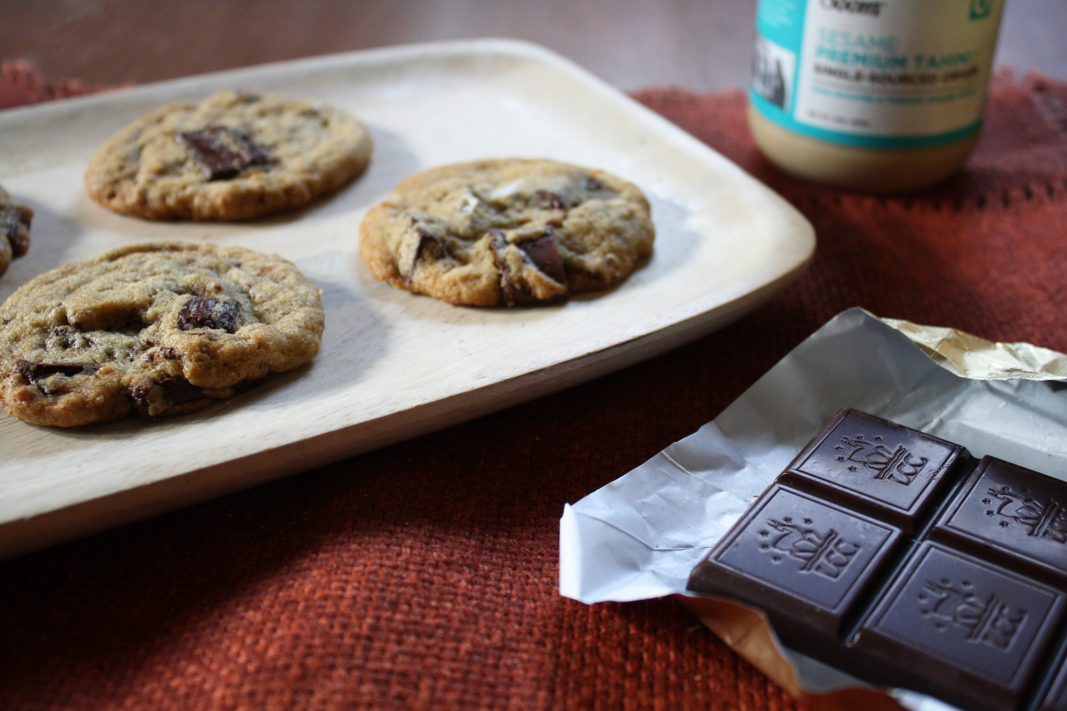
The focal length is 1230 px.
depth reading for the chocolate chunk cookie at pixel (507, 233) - 12.4 in.
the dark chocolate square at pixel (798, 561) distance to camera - 9.1 in.
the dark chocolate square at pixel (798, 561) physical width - 1.1 in.
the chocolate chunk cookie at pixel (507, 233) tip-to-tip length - 3.0 in.
